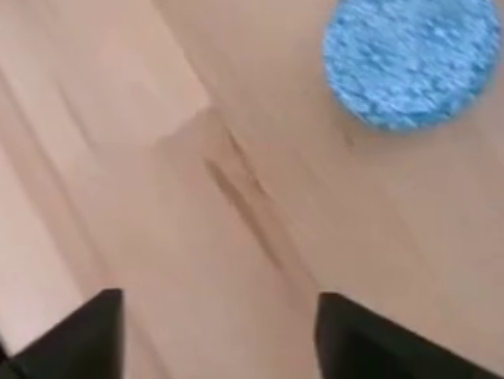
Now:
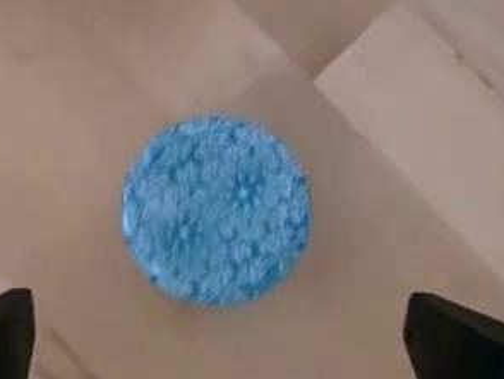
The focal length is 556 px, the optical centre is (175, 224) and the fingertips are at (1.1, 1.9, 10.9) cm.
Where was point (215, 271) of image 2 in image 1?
[394, 96]
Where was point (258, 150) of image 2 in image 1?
out of view
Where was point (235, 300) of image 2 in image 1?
[405, 126]
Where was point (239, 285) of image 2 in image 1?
[412, 112]
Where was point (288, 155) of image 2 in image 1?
[491, 5]
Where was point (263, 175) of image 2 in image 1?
[460, 20]
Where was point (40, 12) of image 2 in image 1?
out of view
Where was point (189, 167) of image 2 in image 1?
[395, 2]
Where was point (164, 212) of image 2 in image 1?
[363, 38]
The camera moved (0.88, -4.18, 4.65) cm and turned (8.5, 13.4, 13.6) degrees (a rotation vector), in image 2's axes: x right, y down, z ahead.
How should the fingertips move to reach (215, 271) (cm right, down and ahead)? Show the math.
Same point in image 1: (394, 96)
Lens distortion: small
Corrected for the turn = (394, 96) rotated by (-8.5, -13.4, -13.6) degrees = (228, 156)
Disparity in y = 156 - 271 = -115 px
Pixels from centre = 156 - 224 = -68 px
Depth = (focal length * move down - pixels from centre * move ahead) / disparity = (556 * (-4.18) - (-68) * 4.65) / (-115) = (-2324.08 - (-316.2)) / (-115) = -2007.88 / (-115) = 17.5 cm
Right of the camera = (x - centre x) * depth / focal length = (215 - 175) * 17.5 / 556 = 1.3 cm
Down from the camera = (y - centre y) * depth / focal length = (271 - 224) * 17.5 / 556 = 1.5 cm
From the fingertips = (right, down, depth) - fingertips = (1.3, 1.5, 17.5) - (1.1, 1.9, 10.9) = (0.2, -0.4, 6.6) cm
Would closing now pinch that exact spot? no
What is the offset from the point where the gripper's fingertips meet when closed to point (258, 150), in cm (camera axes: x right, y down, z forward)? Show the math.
Same point in image 1: out of view, so can't triangulate
Depth: about 17.2 cm
Right of the camera = (x - centre x) * depth / focal length = (258 - 175) * 17.2 / 556 = 2.6 cm
Down from the camera = (y - centre y) * depth / focal length = (150 - 224) * 17.2 / 556 = -2.3 cm
From the fingertips = (right, down, depth) - fingertips = (2.6, -2.3, 17.2) - (1.1, 1.9, 10.9) = (1.5, -4.2, 6.3) cm
Would closing now pinch that exact spot? no
